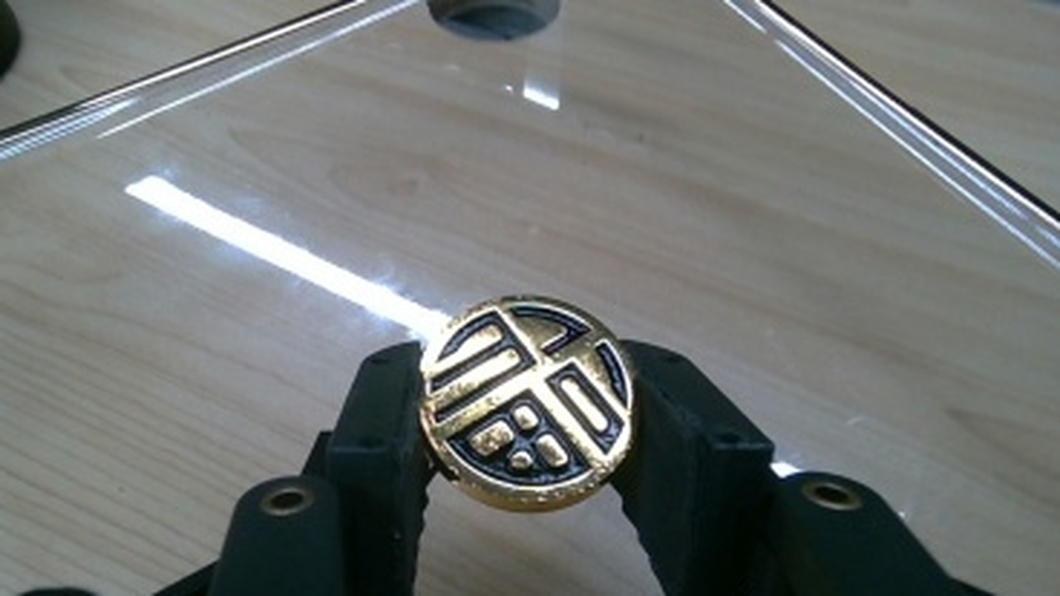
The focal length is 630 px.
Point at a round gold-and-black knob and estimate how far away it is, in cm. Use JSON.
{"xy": [528, 401], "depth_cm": 8.9}
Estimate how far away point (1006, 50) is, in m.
0.22
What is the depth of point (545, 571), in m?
0.14
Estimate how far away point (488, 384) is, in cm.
9.0
